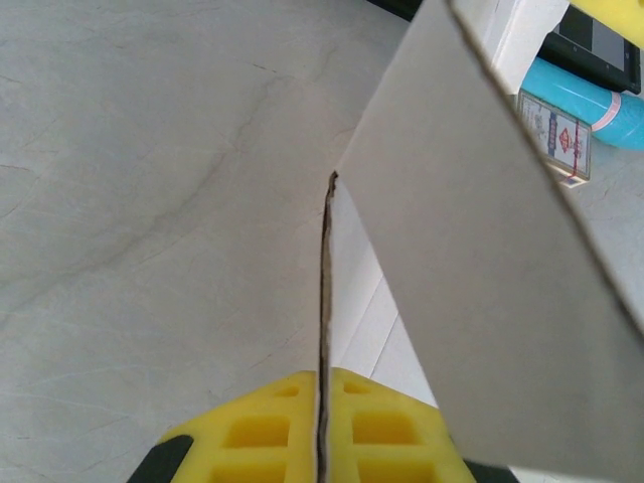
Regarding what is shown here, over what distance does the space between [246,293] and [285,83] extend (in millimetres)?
156

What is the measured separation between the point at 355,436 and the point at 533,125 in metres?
0.354

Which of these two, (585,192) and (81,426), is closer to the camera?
(81,426)

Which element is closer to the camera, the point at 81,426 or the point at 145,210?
the point at 81,426

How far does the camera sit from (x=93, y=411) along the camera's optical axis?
0.208m

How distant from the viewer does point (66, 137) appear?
0.761ft

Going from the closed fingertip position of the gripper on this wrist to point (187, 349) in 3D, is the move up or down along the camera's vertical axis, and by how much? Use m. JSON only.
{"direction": "down", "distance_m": 0.027}

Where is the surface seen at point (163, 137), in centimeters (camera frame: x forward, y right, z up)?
(25.1, -9.7, 6.7)

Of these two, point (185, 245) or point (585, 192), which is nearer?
point (185, 245)

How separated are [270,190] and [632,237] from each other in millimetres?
359

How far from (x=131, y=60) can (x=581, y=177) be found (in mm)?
373

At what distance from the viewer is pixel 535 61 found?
33.8 cm

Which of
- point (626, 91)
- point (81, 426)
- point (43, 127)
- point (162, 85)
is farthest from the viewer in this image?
point (626, 91)

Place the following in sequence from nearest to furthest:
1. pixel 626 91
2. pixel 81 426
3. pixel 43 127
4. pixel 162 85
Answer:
pixel 81 426, pixel 43 127, pixel 162 85, pixel 626 91

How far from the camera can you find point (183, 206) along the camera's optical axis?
0.246 metres

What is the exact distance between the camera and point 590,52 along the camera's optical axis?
0.353 meters

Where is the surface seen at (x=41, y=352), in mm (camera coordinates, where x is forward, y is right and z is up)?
(206, -145, -58)

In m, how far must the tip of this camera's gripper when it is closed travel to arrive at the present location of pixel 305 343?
0.163

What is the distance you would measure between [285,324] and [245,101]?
0.511 ft

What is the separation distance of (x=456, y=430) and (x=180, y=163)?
233mm

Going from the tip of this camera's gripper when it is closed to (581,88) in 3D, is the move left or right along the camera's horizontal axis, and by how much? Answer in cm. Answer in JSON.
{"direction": "right", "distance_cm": 23.5}

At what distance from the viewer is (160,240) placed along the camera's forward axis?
9.34 inches

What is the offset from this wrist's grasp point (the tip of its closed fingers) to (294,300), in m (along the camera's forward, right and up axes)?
(0.164, -0.015, -0.002)

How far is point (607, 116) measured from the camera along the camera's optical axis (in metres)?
0.355

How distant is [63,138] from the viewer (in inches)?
9.11

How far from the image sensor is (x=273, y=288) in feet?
0.833

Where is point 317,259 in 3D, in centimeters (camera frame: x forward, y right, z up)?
(26.8, 0.1, -1.1)
